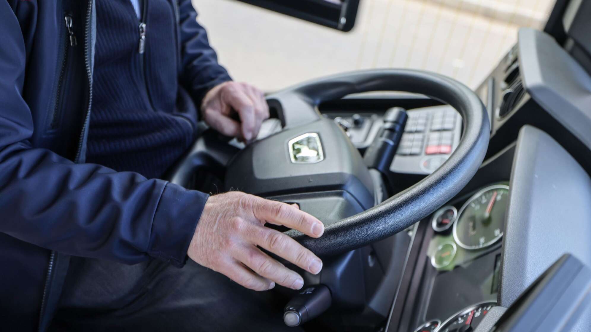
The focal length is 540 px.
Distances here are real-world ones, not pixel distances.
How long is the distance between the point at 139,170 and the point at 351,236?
0.44 meters

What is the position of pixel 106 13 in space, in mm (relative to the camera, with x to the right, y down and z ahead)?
(-256, -207, 730)

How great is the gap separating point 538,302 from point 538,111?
0.54 m

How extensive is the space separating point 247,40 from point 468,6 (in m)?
0.90

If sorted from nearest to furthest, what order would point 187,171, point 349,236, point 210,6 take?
point 349,236 < point 187,171 < point 210,6

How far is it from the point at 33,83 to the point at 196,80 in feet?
1.45

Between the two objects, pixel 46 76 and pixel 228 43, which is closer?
pixel 46 76

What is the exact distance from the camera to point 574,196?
764 millimetres

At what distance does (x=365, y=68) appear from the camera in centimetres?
234

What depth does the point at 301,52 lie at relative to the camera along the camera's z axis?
2.20 meters

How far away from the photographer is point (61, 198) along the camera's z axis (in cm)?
62

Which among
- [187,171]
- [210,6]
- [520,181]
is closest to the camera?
[520,181]

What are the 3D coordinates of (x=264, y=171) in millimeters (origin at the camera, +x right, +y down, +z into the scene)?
(-46, 8, 793)

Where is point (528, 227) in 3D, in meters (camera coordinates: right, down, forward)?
(0.29, 0.08, 0.67)

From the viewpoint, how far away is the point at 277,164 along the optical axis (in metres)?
0.80

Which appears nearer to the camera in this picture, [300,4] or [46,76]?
[46,76]

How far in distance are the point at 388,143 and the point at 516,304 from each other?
1.74 feet

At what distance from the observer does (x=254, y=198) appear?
62cm

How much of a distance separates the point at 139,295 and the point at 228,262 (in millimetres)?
255

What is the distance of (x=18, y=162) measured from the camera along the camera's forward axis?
2.03 ft

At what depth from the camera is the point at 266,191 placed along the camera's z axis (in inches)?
30.1

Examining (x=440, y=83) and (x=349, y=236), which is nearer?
(x=349, y=236)

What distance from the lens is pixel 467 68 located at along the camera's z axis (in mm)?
2236
